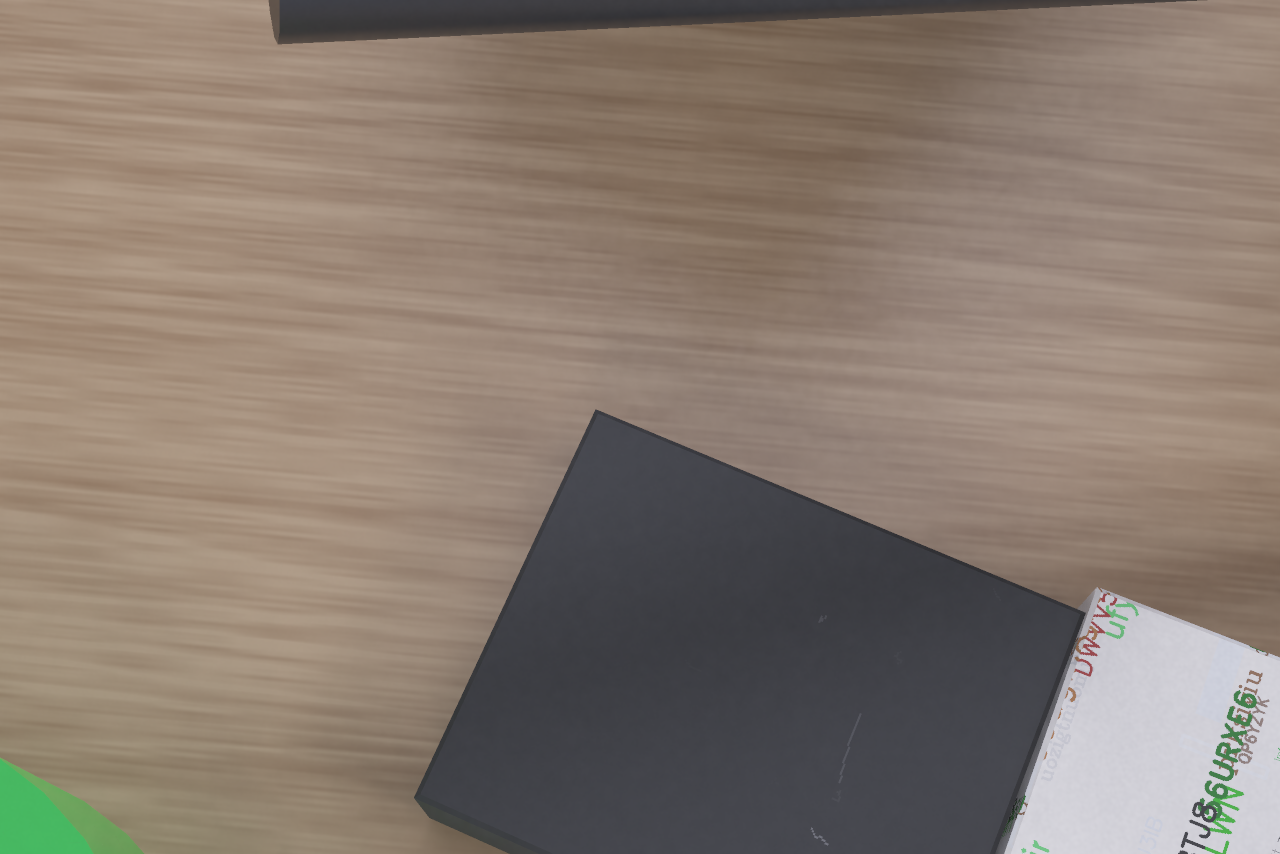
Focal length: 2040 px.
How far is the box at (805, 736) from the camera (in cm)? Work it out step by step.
True size ≈ 8.3 cm
Edges: (501, 610), (1007, 820)
Apparent size = √((1007 - 501)² + (820 - 610)²) = 548 px
Distance = focal length · true size / apparent size = 2040 · 8.3 / 548 = 30.9 cm
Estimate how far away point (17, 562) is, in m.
0.34
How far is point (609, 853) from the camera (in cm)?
30.3
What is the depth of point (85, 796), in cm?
33.0
